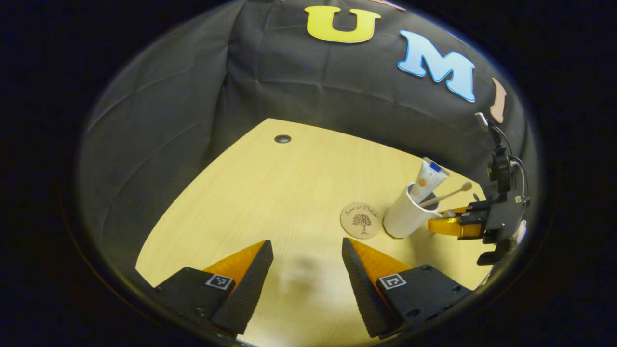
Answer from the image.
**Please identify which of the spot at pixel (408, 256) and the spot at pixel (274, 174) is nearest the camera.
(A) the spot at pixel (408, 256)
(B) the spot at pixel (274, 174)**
A

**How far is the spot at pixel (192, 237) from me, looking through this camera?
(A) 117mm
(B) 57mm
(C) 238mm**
C

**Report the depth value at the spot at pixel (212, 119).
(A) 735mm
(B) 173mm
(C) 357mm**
A

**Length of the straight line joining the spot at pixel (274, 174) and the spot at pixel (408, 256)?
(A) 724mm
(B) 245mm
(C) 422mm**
C

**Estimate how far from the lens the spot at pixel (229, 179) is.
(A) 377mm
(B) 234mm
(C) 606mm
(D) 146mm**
A

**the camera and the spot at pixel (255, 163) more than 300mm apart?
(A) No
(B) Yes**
B

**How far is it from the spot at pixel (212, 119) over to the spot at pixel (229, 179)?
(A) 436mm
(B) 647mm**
B

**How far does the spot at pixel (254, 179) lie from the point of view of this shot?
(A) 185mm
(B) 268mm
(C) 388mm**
C

